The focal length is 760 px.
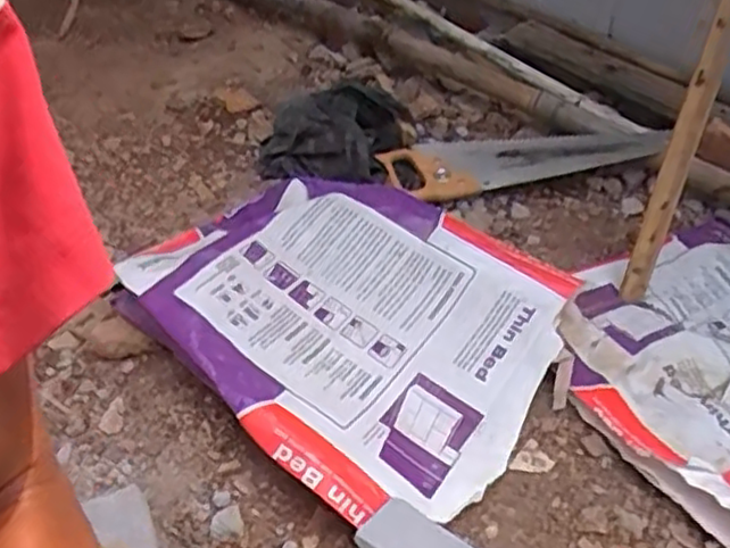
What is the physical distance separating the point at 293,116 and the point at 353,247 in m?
0.289

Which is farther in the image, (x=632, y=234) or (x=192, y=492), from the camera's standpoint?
(x=632, y=234)

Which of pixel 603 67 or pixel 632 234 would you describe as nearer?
pixel 632 234

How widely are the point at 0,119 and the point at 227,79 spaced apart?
117.7 centimetres

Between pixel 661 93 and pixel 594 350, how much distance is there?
51.9 cm

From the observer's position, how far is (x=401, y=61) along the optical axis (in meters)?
1.399

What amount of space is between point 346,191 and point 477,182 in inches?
7.50

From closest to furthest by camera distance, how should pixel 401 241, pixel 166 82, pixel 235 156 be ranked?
pixel 401 241
pixel 235 156
pixel 166 82

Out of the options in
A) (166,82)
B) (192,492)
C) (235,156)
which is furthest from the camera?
(166,82)

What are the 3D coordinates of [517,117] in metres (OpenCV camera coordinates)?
(0.256, -0.262, 1.272)

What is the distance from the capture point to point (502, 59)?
134.9cm

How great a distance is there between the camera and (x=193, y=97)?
4.379 ft

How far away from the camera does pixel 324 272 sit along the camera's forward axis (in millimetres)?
992

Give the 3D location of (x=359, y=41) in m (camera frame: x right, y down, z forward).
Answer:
(-0.010, -0.433, 1.419)

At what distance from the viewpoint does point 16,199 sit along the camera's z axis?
26.3 cm

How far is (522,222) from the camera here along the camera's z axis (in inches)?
44.35

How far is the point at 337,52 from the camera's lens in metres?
1.456

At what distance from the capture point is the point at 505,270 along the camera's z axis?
3.131 ft

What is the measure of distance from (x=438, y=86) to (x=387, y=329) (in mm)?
592

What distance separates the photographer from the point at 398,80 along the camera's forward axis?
1.399 meters

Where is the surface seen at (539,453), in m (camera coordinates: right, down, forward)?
(0.199, 0.204, 0.866)

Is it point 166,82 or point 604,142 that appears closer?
point 604,142

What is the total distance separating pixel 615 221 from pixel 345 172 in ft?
1.328
